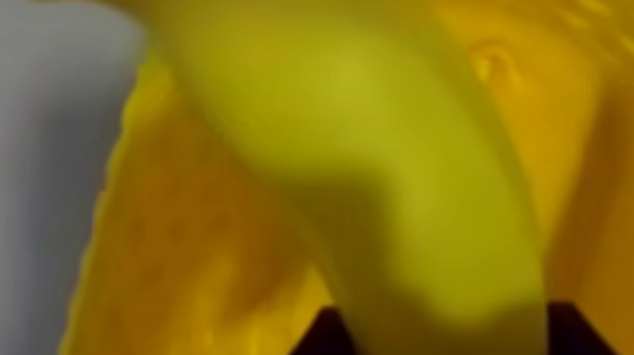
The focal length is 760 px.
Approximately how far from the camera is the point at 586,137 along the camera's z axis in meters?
0.28

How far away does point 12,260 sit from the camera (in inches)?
13.51

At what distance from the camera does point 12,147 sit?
34.3 cm

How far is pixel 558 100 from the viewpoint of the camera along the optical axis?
0.28 m

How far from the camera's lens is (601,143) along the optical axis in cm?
27.4

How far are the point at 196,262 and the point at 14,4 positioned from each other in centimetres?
17.7

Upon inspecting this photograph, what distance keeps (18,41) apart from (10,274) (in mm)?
110

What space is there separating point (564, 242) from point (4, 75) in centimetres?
26.8

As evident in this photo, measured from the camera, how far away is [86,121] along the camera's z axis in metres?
0.34

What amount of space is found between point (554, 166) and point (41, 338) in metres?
0.25

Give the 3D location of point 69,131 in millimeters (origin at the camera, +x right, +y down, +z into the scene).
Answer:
(-116, -21, 337)

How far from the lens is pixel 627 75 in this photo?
0.26 meters

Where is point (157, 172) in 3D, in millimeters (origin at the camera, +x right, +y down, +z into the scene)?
(-49, -2, 228)

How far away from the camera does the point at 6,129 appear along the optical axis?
1.127 feet

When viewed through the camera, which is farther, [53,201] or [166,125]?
[53,201]

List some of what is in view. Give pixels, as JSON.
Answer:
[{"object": "banana", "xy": [346, 147]}]
